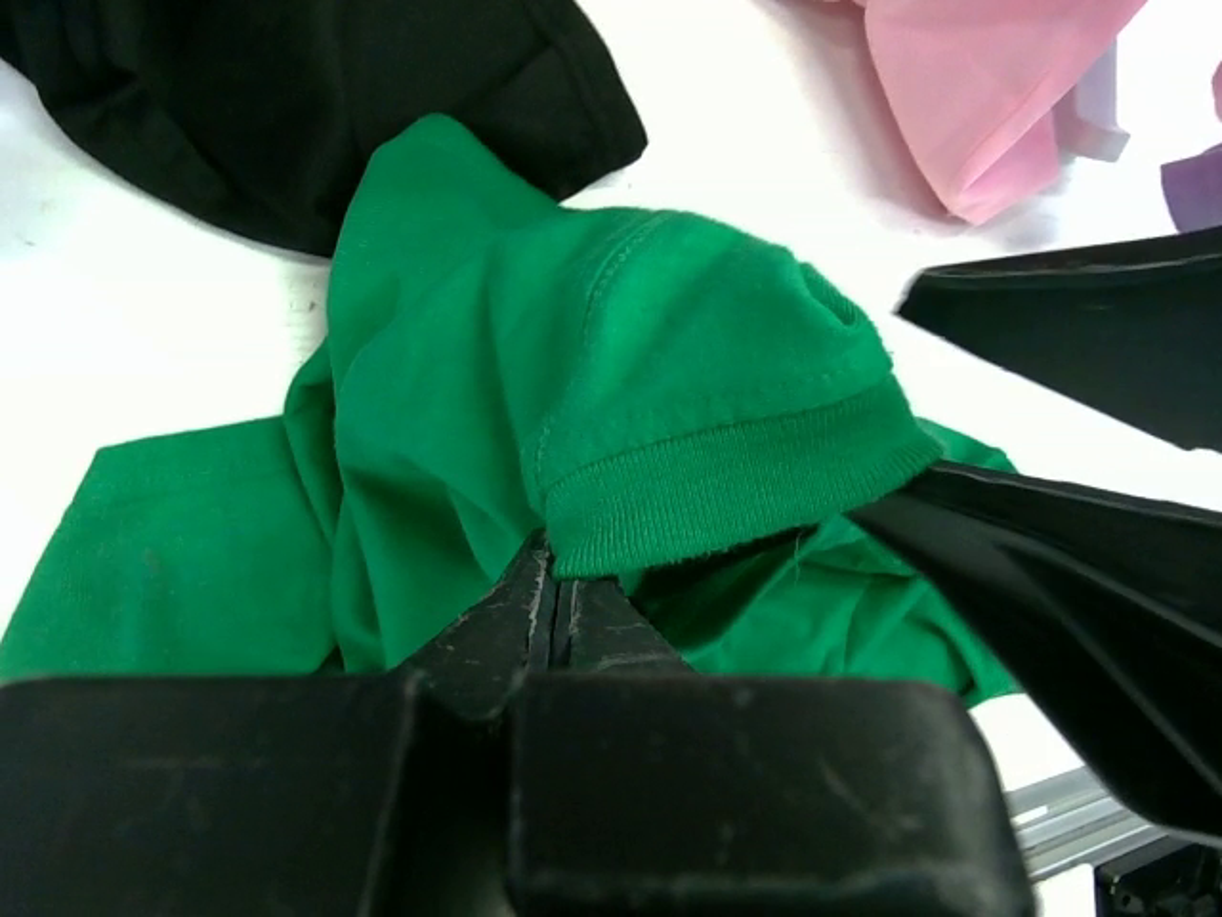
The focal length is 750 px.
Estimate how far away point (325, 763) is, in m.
0.032
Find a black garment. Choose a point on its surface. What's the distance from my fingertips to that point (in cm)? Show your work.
Where the fingertips would meet: at (569, 550), depth: about 14.9 cm
Black garment: at (243, 109), depth: about 23.6 cm
Forward = object depth - fingertip depth = 23.6 - 14.9 = 8.7 cm
Right of the fingertips: about -10.7 cm
Down from the fingertips: about -13.0 cm
Distance = sqrt(forward^2 + right^2 + down^2) = sqrt(8.7^2 + (-10.7)^2 + (-13.0)^2) = 19.0 cm
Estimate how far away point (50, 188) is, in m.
0.229
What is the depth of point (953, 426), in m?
0.363
